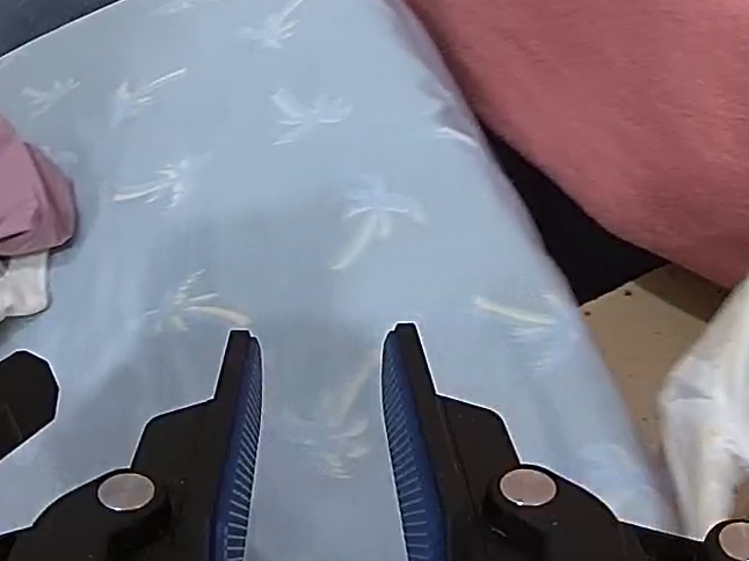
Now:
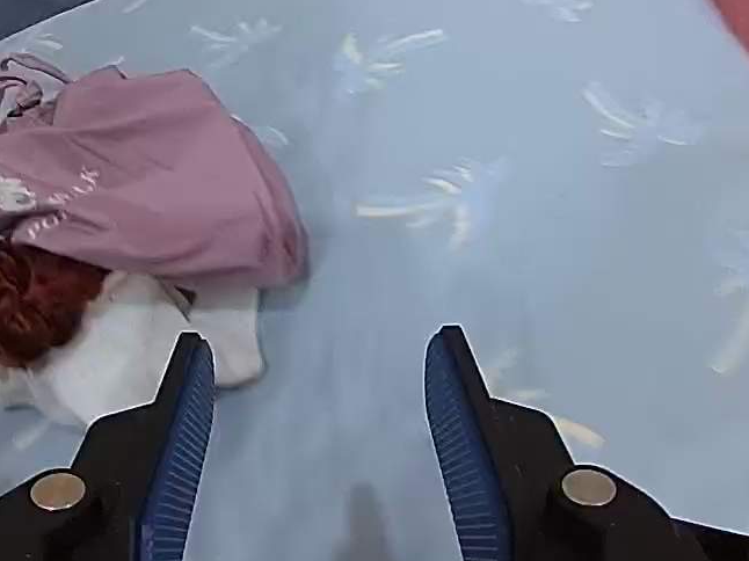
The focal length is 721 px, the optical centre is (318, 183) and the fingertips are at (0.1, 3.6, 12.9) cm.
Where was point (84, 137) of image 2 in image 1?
out of view
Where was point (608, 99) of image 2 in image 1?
[289, 99]
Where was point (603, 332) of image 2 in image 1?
[260, 252]
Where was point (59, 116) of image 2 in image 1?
out of view
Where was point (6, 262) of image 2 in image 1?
out of view
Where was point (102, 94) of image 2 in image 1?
out of view
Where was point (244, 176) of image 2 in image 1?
[27, 176]
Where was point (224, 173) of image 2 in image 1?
[16, 175]
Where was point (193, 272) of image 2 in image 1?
out of view
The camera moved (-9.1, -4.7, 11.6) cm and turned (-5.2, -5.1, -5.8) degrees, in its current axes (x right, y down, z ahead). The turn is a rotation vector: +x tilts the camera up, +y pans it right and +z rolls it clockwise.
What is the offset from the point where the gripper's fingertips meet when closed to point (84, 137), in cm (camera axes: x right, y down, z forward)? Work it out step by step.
Same point in image 1: out of view, so can't triangulate
Depth ≈ 24.9 cm
Right of the camera ≈ -8.4 cm
Down from the camera ≈ -1.7 cm
From the fingertips = (right, down, depth) - fingertips = (-8.4, -1.7, 24.9) - (0.1, 3.6, 12.9) = (-8.5, -5.3, 12.0) cm
Between the fingers? no
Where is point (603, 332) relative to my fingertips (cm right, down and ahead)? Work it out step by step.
Same point in image 1: (260, 252)
Lens distortion: too large to triangulate
Depth ≈ 21.5 cm
Right of the camera ≈ 9.2 cm
Down from the camera ≈ 4.8 cm
From the fingertips = (right, down, depth) - fingertips = (9.2, 4.8, 21.5) - (0.1, 3.6, 12.9) = (9.1, 1.2, 8.6) cm
Between the fingers? no
